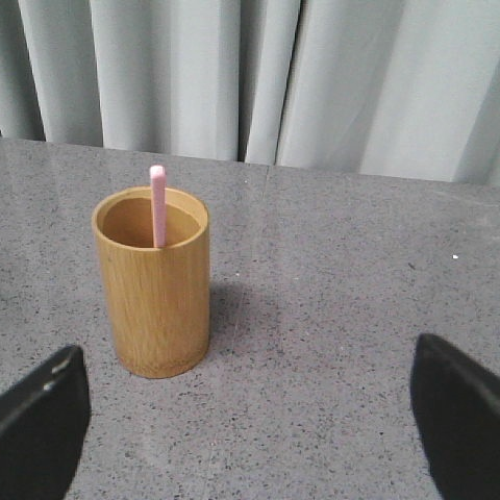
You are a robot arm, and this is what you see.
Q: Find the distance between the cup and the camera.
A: Approx. 344 millimeters
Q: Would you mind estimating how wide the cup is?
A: Approx. 74 millimeters
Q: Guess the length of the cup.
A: Approx. 145 millimeters
